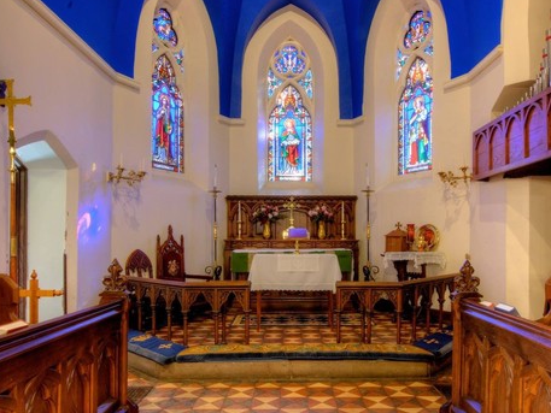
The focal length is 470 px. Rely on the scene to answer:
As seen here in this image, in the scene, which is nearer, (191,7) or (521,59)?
(521,59)

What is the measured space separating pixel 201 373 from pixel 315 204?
583 centimetres

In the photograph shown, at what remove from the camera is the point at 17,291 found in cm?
432

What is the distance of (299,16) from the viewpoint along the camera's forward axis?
36.9ft

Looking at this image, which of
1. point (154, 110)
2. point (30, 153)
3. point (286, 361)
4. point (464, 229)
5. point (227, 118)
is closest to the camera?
point (286, 361)

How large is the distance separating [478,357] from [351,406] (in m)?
1.23

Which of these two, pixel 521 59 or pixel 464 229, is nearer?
pixel 521 59

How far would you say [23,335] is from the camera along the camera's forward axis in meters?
2.62

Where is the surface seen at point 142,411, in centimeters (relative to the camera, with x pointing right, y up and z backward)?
(-117, -183, -415)

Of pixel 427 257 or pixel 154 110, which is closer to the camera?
pixel 427 257

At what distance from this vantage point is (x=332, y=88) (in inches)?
439

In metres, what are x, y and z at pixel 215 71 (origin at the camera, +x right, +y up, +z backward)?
(-1.26, 2.84, -10.22)

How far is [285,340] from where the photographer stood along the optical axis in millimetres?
5896

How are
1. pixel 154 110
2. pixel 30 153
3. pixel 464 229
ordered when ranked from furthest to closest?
pixel 154 110
pixel 464 229
pixel 30 153

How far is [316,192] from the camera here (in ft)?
35.9

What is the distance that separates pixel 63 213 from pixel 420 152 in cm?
626

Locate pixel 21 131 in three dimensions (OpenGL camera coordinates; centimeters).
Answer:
(-266, 77, -515)

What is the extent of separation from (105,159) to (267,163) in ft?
15.2

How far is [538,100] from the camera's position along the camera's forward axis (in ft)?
16.1

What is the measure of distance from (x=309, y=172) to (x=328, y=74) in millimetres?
2364

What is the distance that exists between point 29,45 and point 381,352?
506cm

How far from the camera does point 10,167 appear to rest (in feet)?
14.5

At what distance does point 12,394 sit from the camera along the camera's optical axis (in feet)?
8.30
